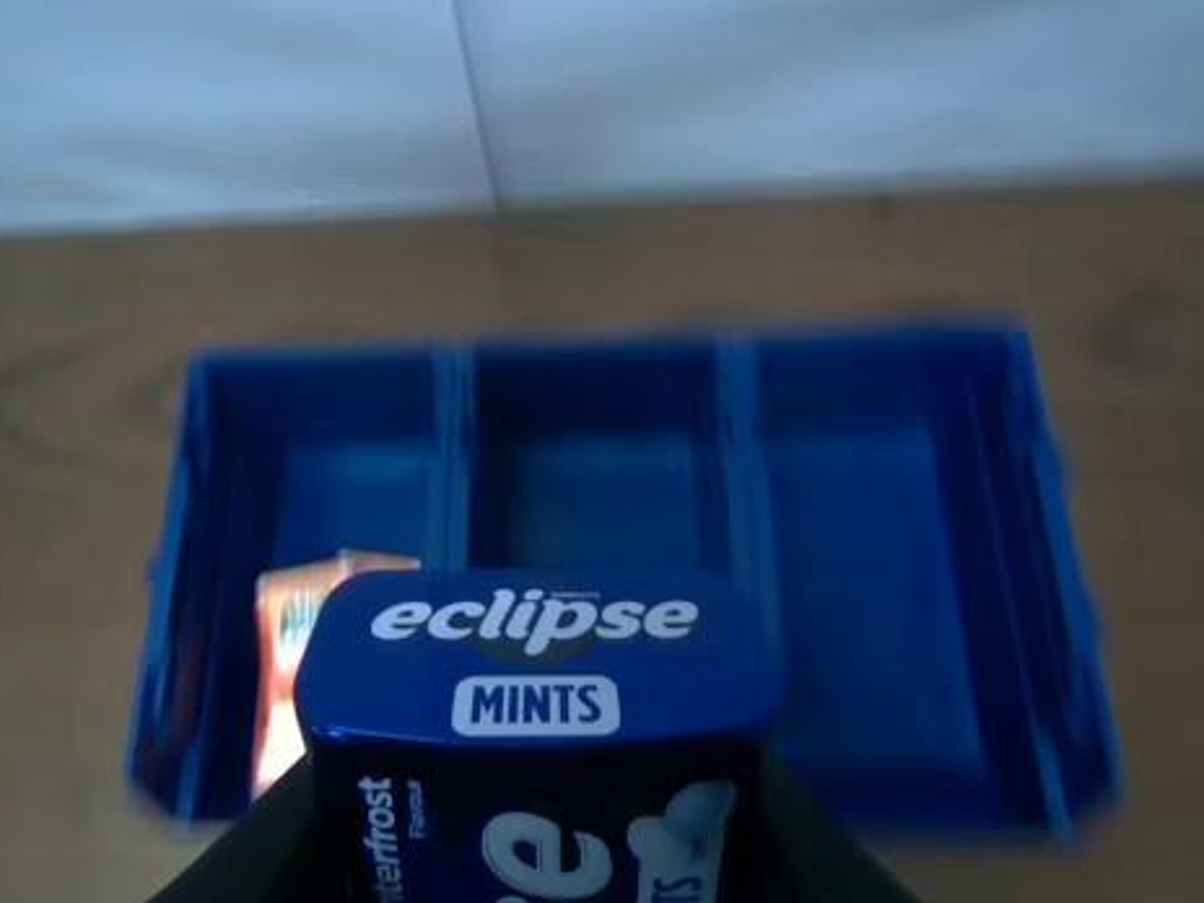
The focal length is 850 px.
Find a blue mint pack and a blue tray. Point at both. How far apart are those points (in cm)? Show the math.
Blue mint pack: pixel (538, 704), depth: about 6.4 cm
Blue tray: pixel (818, 465), depth: about 36.0 cm
Offset in the image plane: about 11.4 cm
Depth offset = 36.0 - 6.4 = 29.6 cm
Straight-line distance = sqrt(offset in the image plane^2 + depth offset^2) = sqrt(11.4^2 + 29.6^2) = 31.7 cm
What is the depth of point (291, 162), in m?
0.39
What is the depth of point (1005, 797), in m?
0.29
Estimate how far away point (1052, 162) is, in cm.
38.6
